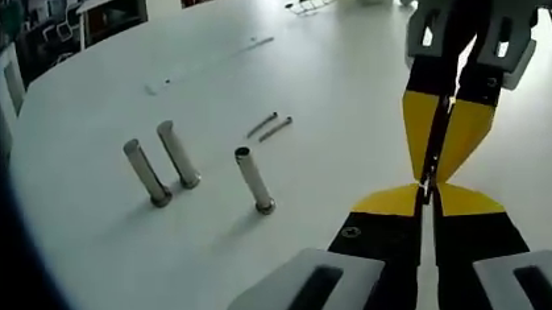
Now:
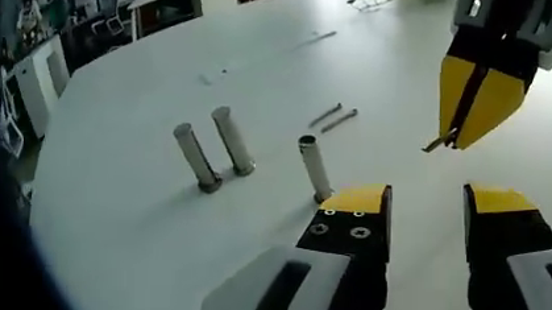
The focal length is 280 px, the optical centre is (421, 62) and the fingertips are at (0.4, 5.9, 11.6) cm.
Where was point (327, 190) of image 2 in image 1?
[267, 199]
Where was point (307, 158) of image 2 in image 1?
[244, 170]
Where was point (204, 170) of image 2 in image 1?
[155, 185]
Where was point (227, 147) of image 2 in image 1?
[173, 160]
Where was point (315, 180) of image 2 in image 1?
[254, 190]
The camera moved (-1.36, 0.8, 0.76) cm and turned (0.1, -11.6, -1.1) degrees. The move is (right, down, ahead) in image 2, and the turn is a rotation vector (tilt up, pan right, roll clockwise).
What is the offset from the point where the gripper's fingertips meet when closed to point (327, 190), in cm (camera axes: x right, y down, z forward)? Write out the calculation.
Match in image 1: (267, 199)
Lens distortion: too large to triangulate
Estimated depth ≈ 19.0 cm
Right of the camera ≈ -7.2 cm
Down from the camera ≈ 9.8 cm
From the fingertips = (right, down, depth) − fingertips = (-7.2, 9.8, 19.0) − (0.4, 5.9, 11.6) = (-7.6, 3.9, 7.4) cm
Between the fingers? no
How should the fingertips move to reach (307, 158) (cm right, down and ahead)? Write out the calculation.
Match in image 1: (244, 170)
Lens distortion: too large to triangulate
Estimated depth ≈ 17.3 cm
Right of the camera ≈ -7.8 cm
Down from the camera ≈ 6.6 cm
From the fingertips = (right, down, depth) − fingertips = (-7.8, 6.6, 17.3) − (0.4, 5.9, 11.6) = (-8.2, 0.7, 5.7) cm
Between the fingers? no
